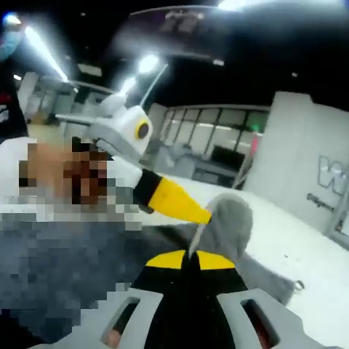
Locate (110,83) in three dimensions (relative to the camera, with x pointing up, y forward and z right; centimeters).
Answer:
(287.8, 399.4, -206.7)

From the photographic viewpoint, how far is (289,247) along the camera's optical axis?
276 millimetres

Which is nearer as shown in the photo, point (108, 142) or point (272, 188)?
point (108, 142)

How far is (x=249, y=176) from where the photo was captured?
2.411 metres

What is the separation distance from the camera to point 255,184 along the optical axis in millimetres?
2323

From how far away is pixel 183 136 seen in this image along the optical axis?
5.283m

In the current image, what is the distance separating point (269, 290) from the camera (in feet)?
0.431

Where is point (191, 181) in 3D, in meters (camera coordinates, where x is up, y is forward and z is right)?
(-0.031, 0.627, 0.070)

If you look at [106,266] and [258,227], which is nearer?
[106,266]

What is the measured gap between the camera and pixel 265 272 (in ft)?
0.567

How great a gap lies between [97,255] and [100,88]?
5.335m

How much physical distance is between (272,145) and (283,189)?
2.456 feet

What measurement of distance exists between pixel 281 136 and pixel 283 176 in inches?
26.98

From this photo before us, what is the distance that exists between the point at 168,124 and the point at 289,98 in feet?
15.131

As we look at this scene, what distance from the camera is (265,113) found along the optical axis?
292.2cm

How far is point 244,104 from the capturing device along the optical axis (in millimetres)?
3425

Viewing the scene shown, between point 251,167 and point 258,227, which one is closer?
point 258,227
